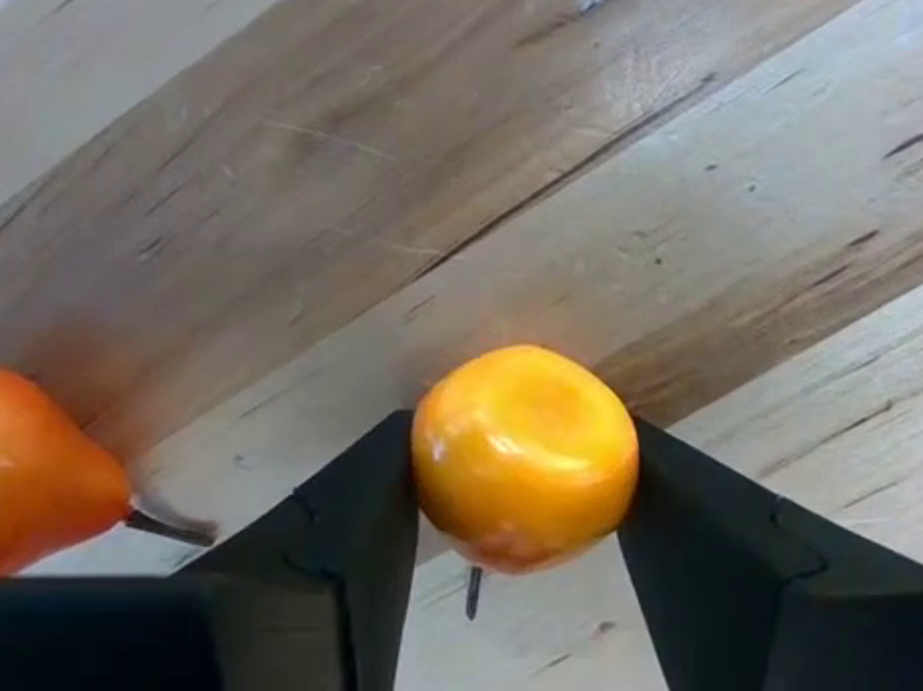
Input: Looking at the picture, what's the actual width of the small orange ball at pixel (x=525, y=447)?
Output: about 3.1 cm
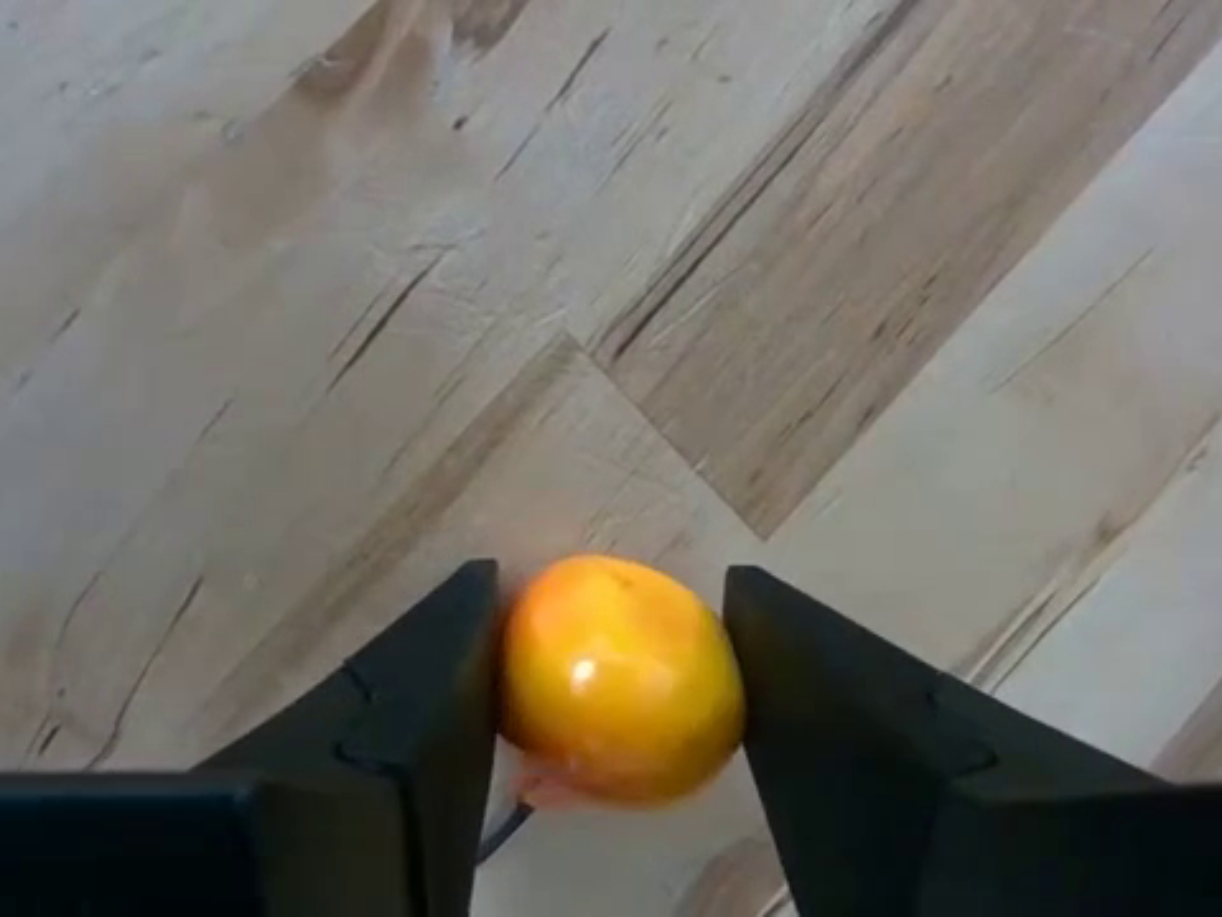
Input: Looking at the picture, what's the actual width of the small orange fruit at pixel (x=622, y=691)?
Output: about 2.6 cm
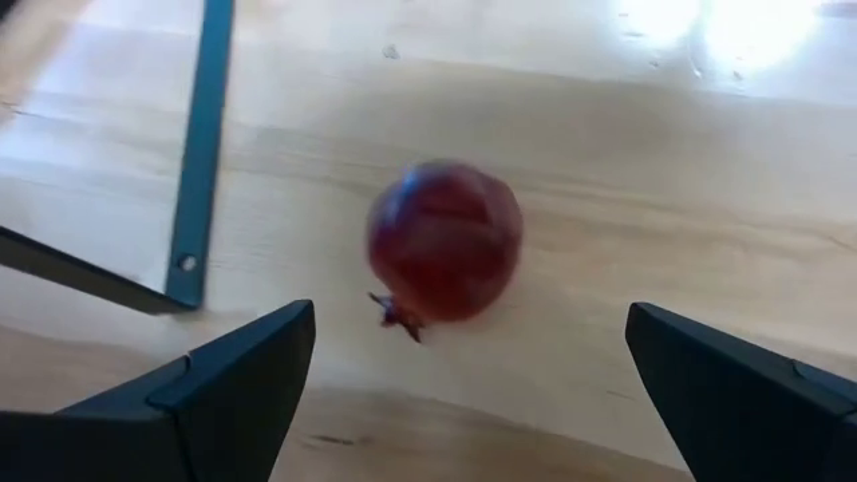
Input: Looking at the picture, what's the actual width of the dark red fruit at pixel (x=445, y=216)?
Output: about 4.5 cm
